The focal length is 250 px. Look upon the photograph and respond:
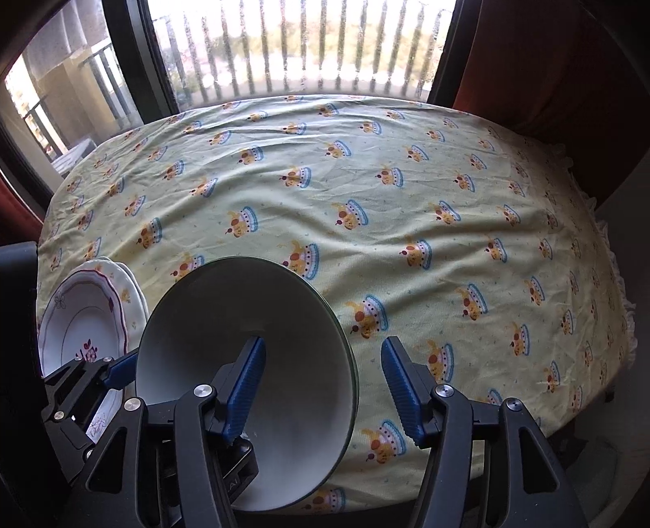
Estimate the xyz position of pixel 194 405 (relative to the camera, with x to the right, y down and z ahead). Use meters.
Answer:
(-0.042, 0.045, 0.063)

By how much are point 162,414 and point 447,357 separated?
221 mm

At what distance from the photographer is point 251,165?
293 mm

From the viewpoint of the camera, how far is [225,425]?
6.2cm

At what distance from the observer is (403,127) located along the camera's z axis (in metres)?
0.353

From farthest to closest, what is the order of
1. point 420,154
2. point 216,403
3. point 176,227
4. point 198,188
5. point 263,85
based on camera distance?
1. point 263,85
2. point 420,154
3. point 198,188
4. point 176,227
5. point 216,403

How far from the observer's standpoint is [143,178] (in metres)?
0.291

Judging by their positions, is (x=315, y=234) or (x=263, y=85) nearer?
(x=315, y=234)

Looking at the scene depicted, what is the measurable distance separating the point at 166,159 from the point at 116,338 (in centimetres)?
28.4

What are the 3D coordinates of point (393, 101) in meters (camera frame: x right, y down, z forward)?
(0.129, -0.310, 0.392)

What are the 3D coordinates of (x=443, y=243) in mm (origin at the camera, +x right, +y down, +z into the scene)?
(129, -23, 252)

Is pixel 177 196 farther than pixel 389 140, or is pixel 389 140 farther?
pixel 389 140

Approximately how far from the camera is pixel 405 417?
73 mm

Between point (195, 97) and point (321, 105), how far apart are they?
1977 mm

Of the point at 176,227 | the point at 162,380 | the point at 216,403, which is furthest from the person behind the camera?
the point at 176,227

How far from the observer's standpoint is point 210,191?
0.269 metres

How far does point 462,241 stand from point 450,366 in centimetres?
14.1

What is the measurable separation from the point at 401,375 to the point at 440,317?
0.153m

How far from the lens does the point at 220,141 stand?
321mm

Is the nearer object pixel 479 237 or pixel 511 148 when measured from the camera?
pixel 479 237

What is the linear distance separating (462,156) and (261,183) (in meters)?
0.309

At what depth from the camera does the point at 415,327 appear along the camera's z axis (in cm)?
21.2

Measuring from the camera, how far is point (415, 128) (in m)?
0.357
